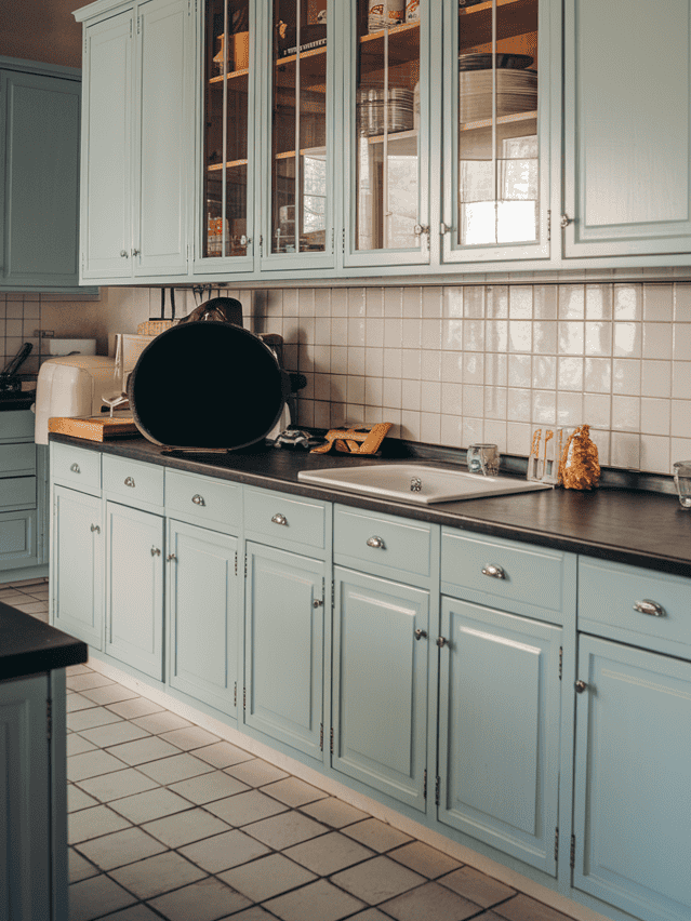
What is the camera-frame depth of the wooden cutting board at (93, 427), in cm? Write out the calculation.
Edges: (48, 430), (138, 429)
Actual size across the line of sight ≈ 33.8 cm
Size in the image = √((138 - 48)² + (430 - 429)²) = 90 px
Focal length ≈ 990 px
Depth = focal length · actual size / size in the image = 990 · 33.8 / 90 = 371.8 cm
